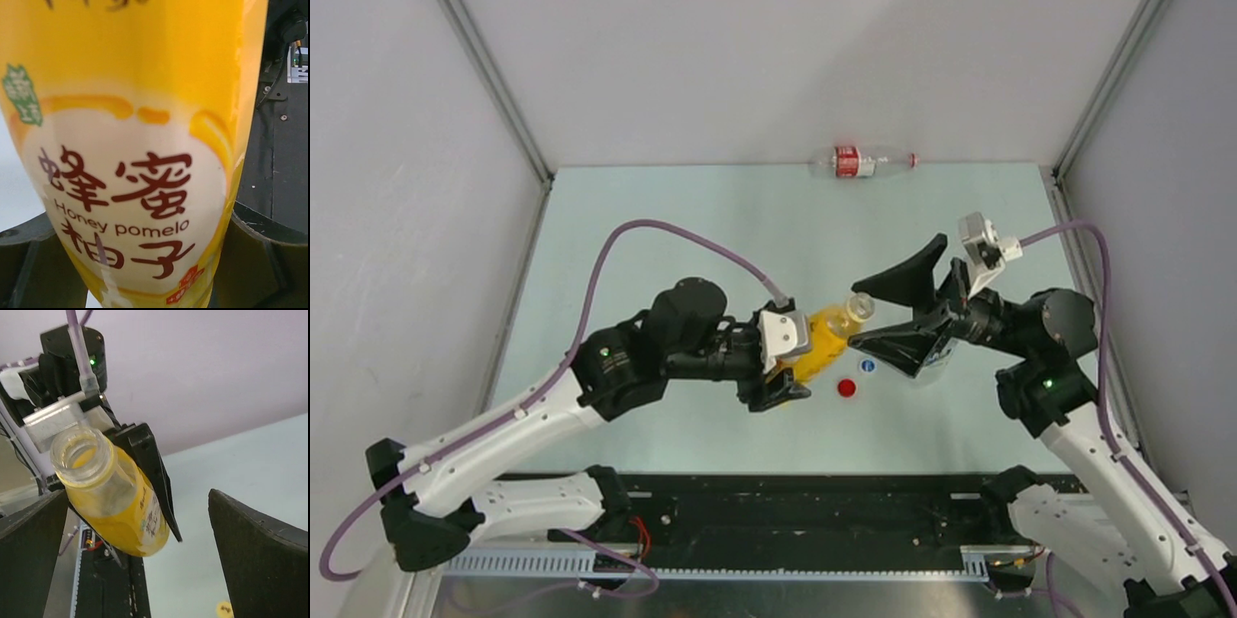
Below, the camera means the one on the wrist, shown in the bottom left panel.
- Operator check: the yellow bottle at pixel (117, 509) left or right of TCP?
A: right B: left
- B: left
- Determine whether the yellow cap at pixel (223, 608) is within 30 inches of the end-effector fingertips.
A: No B: Yes
- B: Yes
